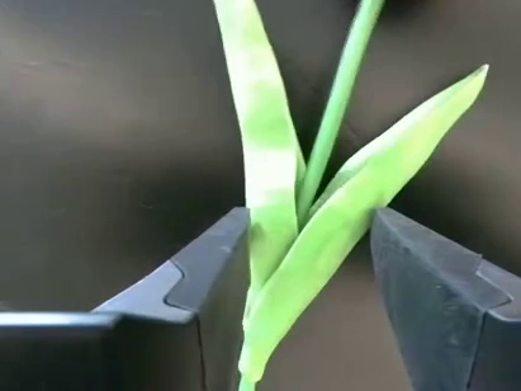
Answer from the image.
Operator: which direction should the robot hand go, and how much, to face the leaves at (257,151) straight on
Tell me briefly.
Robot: Roughly 2 cm left and 2 cm up.
